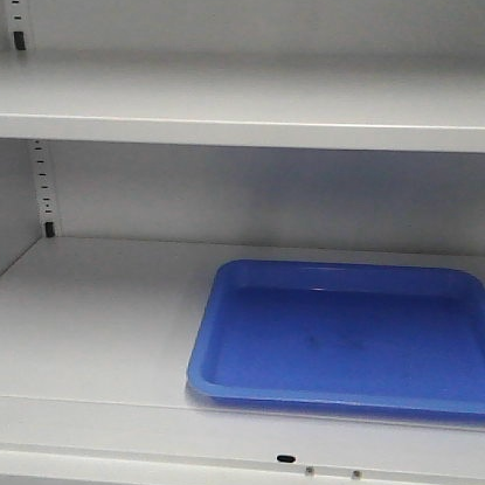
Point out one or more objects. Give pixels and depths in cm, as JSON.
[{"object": "blue plastic tray", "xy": [379, 335], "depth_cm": 66.1}]
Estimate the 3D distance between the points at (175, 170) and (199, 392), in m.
0.39
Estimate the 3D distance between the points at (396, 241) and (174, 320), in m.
0.37
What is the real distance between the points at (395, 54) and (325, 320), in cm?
36.4
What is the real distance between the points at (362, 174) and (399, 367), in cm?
32.1
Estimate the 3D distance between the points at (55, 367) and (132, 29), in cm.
45.9
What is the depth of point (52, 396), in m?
0.57
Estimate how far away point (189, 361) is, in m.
0.62
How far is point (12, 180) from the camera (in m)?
0.80
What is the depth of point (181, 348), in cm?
64.3
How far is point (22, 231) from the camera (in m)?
0.83
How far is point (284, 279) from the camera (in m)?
0.76
